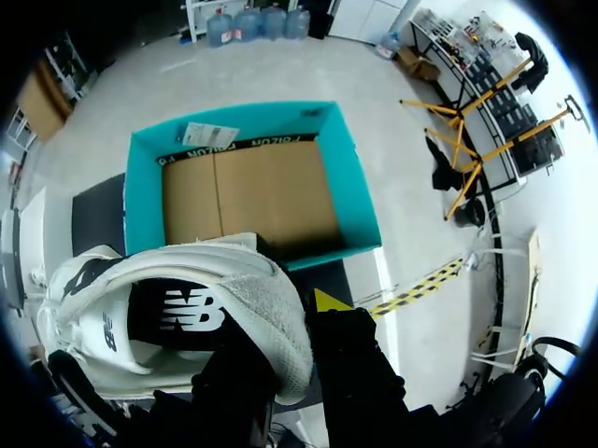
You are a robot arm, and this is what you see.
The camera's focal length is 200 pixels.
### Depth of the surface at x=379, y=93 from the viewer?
164.1 centimetres

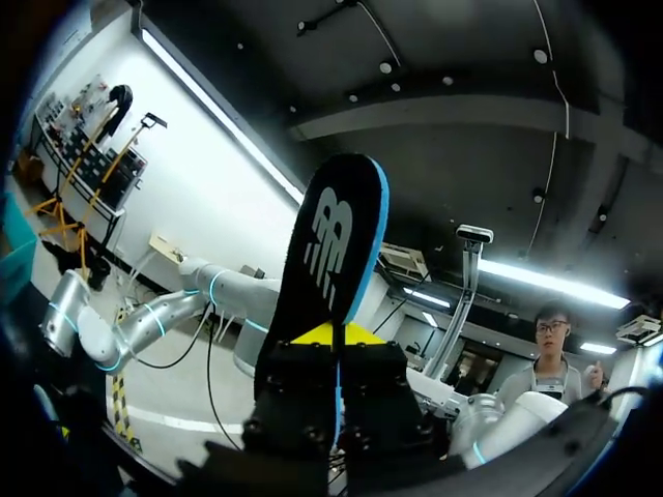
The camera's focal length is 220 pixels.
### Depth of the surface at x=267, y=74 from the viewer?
223.4 centimetres

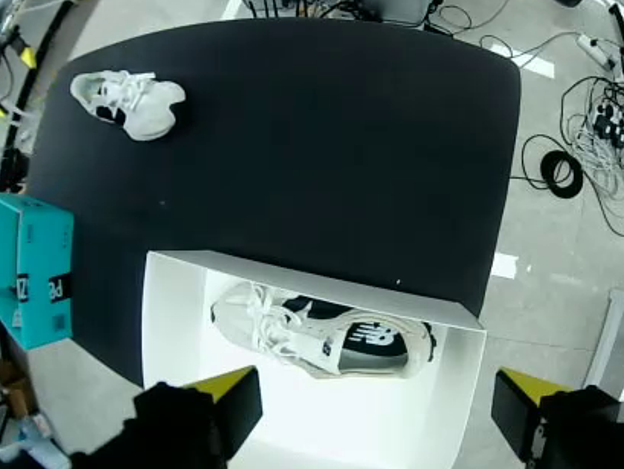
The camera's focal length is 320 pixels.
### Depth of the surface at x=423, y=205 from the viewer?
40.4 centimetres

